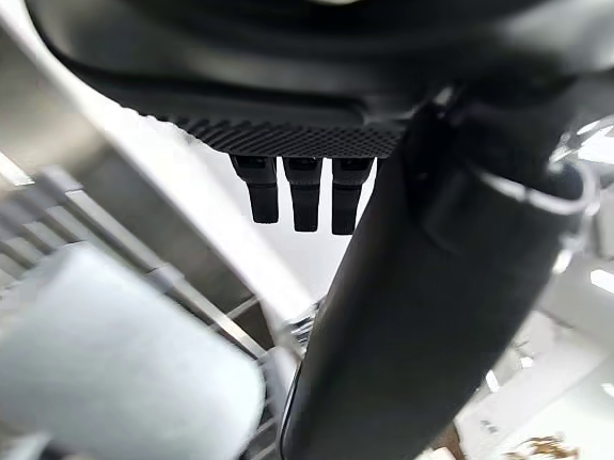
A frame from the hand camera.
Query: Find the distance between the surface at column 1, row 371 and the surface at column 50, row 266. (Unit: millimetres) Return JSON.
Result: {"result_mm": 44}
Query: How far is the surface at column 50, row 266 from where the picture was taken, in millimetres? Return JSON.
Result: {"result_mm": 141}
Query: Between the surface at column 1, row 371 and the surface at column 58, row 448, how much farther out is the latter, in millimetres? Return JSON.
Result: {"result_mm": 23}
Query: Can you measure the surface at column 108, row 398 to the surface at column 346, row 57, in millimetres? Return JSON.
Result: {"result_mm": 151}
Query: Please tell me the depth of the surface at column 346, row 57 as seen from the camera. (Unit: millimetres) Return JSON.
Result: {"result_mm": 43}
